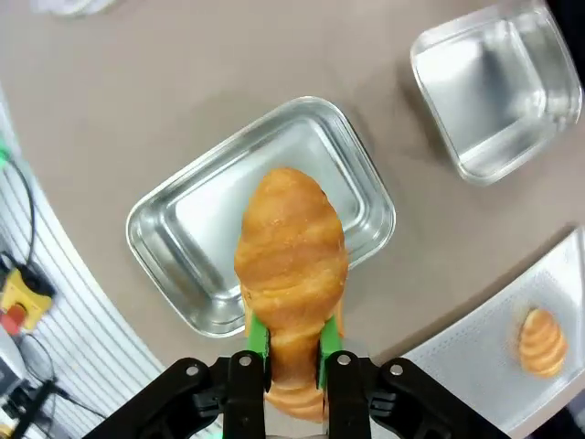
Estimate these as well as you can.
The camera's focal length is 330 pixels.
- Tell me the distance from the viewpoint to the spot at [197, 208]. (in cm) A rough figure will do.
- 28 cm from the camera.
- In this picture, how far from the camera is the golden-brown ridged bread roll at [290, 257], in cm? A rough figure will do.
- Around 12 cm.
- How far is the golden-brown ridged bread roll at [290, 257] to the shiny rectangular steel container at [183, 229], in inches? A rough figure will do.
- About 8 in.
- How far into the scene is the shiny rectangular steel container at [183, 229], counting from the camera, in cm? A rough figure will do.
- 28 cm, roughly.
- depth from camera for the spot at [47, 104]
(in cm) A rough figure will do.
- The depth is 25 cm.
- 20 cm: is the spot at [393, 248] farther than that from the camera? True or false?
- true
